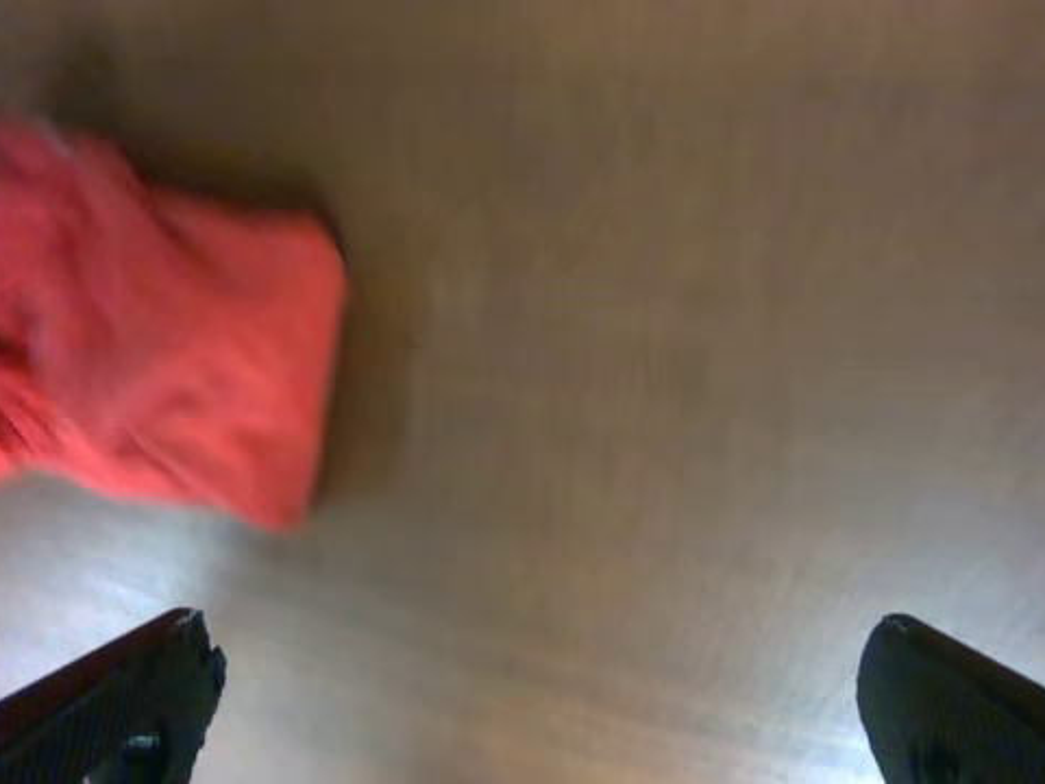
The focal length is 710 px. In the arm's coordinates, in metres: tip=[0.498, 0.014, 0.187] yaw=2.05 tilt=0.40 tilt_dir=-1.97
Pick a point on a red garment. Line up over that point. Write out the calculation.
Red garment: at (92, 316)
Spot straight below the gripper: (670, 421)
Gap right in the image ~ -0.209 m
Gap up in the image ~ 0.042 m
Image right, in the arm's axes = (cos(yaw), sin(yaw)) = (cos(2.05), sin(2.05)) = (-0.461, 0.887)
Image up, in the arm's axes = (-sin(yaw), cos(yaw)) = (-0.887, -0.461)
Move = gap right * image right + gap up * image up = -0.209 * (-0.461, 0.887) + 0.042 * (-0.887, -0.461) = (0.059, -0.205) m
New position = tip + move = (0.498, 0.014) + (0.059, -0.205) = (0.557, -0.191) m
Distance to move = sqrt(0.059**2 + (-0.205)**2) = 0.213 m
Lined up to begin with (within 0.02 m)? 0.213 >= 0.02, so no
